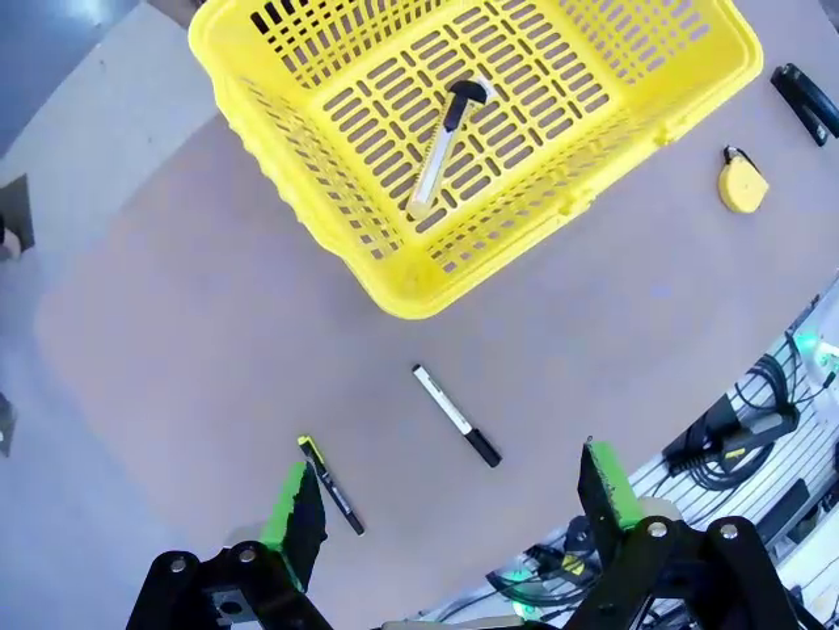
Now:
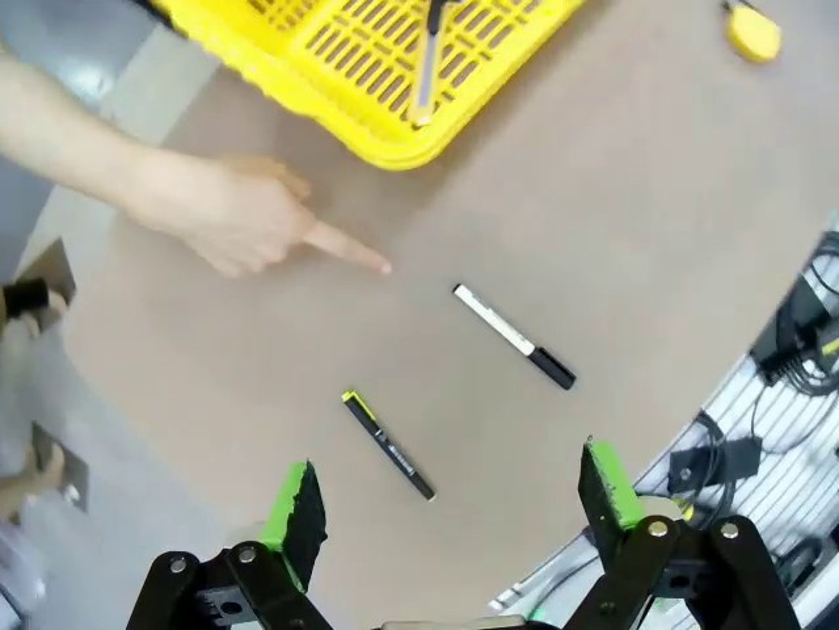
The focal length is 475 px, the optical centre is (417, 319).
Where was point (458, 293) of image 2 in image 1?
[416, 373]
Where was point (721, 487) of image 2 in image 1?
hidden
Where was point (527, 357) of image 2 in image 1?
[464, 436]
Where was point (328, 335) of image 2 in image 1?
[295, 385]
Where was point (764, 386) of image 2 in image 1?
[667, 474]
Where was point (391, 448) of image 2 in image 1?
[333, 489]
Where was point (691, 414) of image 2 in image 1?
hidden
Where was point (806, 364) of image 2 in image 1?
[709, 463]
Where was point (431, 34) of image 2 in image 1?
[447, 130]
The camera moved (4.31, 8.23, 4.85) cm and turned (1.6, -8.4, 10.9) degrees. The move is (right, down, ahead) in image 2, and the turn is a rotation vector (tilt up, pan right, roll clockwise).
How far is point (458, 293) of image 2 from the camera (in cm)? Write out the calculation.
Same point in image 1: (416, 373)
Lens distortion: small
Without the rotation = (416, 373) rotated by (-1.6, 8.4, -10.9) degrees = (498, 380)
Disparity in y = 380 - 293 = 87 px
Pixels from centre = 380 - 319 = 61 px
Depth = (focal length * move down - pixels from centre * move ahead) / disparity = (475 * 8.23 - 61 * 4.85) / 87 = (3909.25 - 295.85) / 87 = 3613.4 / 87 = 41.5 cm
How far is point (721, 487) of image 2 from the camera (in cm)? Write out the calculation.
Same point in image 1: hidden, so can't triangulate
Estimated depth ~ 53.7 cm
